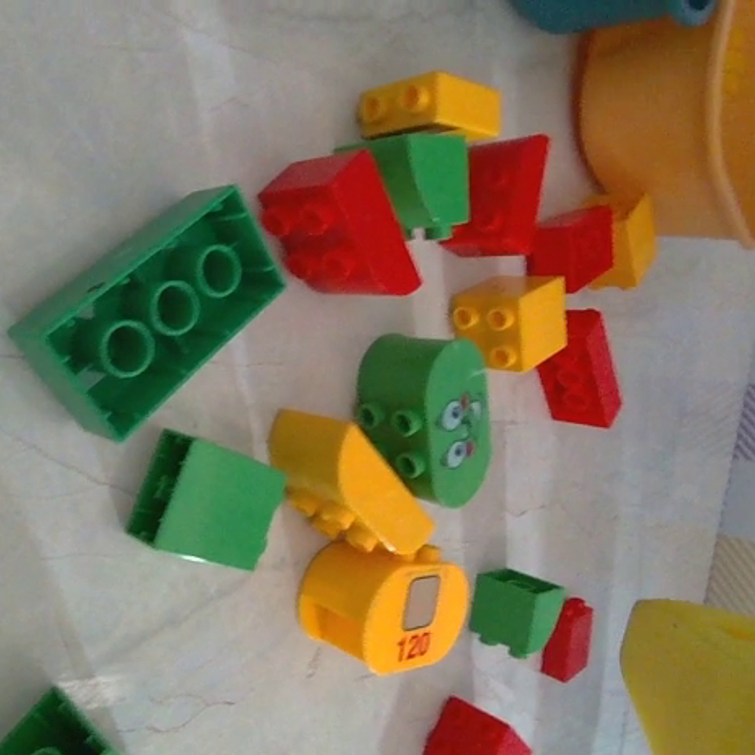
### From the camera's perspective, is 'to the left of the small green brick at (52, 746)' a wrong description of where the green lego at (209, 501) is?
(1) yes (2) no
1

### From the camera's view, which side of the small green brick at (52, 746) should you push, right or left, to slide it away from the green lego at (209, 501)?
(1) right (2) left
1

### After a top-bottom mirror of this image, would the green block at (118, 338) sit in the right or left half?
(1) left (2) right
1

